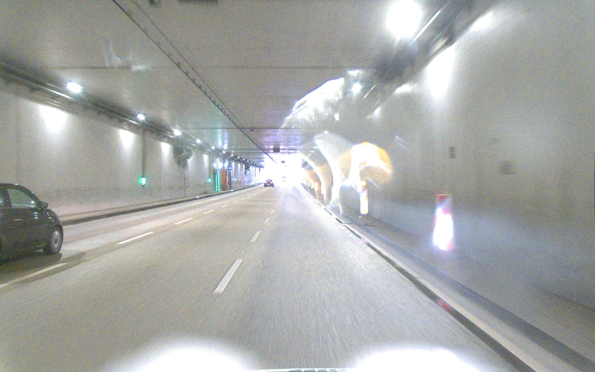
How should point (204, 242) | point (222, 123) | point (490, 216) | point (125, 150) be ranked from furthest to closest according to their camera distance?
point (222, 123) → point (125, 150) → point (204, 242) → point (490, 216)

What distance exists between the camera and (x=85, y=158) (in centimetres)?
2198

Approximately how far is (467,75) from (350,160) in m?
19.5

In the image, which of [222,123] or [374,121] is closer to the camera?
[374,121]

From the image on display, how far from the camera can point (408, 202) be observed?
14.8 m

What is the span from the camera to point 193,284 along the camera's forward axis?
7.49 metres

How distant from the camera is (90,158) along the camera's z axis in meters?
22.6

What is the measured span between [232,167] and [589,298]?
66.8 meters

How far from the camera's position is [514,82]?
7.75 metres

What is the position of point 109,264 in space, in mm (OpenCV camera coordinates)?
(-3550, 1426, 9231)

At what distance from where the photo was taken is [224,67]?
16.9 m

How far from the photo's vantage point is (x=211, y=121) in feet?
105

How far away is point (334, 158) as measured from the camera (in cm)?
4038

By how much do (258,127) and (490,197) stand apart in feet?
91.2

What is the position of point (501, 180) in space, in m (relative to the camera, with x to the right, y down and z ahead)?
(3.28, -0.04, 8.22)

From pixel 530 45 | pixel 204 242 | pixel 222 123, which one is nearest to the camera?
pixel 530 45

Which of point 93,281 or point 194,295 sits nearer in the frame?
point 194,295

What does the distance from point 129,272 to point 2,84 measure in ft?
35.7

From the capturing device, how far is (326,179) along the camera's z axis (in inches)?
1974

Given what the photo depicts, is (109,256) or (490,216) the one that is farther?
(109,256)

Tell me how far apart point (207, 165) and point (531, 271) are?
159 feet

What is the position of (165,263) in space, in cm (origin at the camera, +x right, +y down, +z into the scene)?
(-255, 142, 932)

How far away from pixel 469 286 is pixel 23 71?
615 inches
